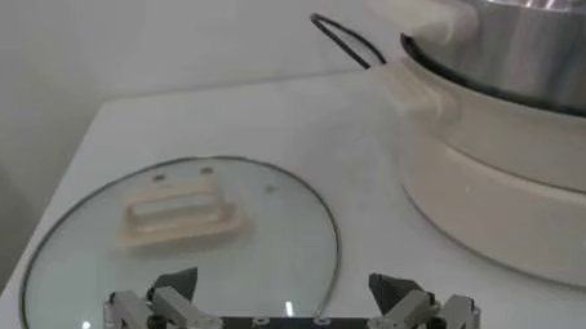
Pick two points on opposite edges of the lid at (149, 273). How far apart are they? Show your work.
Real span ≈ 28.5 cm
Opposite edges: (22, 323), (325, 204)
Span in the image = √((325 - 22)² + (323 - 204)²) = 326 px
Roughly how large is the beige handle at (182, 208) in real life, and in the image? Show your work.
Real span ≈ 9.0 cm
Opposite edges: (123, 218), (227, 202)
Span in the image = √((227 - 123)² + (218 - 202)²) = 105 px
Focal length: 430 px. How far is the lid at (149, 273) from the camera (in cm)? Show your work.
Distance from the camera = focal length · real span / span in the image = 430 · 28.5 / 326 = 37.6 cm
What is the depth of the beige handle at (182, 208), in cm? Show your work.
Distance from the camera = focal length · real span / span in the image = 430 · 9.0 / 105 = 36.9 cm
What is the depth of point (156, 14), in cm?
59.3
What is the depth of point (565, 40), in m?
0.250
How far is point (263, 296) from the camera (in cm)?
34.5
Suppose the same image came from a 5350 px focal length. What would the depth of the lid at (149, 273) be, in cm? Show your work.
Distance from the camera = focal length · real span / span in the image = 5350 · 28.5 / 326 = 467.7 cm
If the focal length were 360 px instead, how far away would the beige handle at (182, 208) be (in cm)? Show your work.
Distance from the camera = focal length · real span / span in the image = 360 · 9.0 / 105 = 30.9 cm
